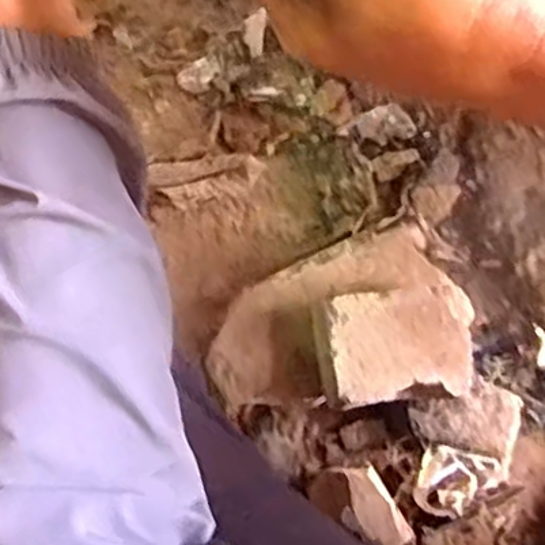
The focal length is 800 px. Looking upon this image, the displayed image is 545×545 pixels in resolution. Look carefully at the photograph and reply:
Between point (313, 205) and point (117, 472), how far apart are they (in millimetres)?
576

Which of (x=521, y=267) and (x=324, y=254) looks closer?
(x=324, y=254)

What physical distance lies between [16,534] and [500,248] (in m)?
0.685

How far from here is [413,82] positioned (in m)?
0.252

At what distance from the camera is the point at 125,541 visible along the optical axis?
0.967 ft

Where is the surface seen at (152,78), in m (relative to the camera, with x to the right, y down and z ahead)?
(-0.131, -0.213, 0.857)

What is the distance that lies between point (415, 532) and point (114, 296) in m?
0.567

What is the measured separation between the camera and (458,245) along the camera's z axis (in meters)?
0.871

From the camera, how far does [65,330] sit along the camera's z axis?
293 mm

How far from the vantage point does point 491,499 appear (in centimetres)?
83.5

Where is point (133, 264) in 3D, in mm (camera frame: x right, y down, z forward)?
(-56, -3, 317)

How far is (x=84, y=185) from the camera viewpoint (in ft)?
1.000

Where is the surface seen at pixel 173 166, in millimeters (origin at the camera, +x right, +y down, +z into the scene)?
(-106, -112, 837)

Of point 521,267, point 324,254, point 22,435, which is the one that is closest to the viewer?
point 22,435

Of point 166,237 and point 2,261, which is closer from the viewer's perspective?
point 2,261

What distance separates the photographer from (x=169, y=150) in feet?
2.763

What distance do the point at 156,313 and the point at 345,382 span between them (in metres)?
0.408

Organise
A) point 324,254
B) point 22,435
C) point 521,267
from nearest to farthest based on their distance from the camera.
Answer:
point 22,435
point 324,254
point 521,267

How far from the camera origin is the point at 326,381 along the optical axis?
739mm

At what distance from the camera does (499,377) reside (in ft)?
2.742

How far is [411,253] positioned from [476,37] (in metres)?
0.580

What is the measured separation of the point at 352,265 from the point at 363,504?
0.701ft

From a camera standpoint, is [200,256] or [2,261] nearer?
[2,261]
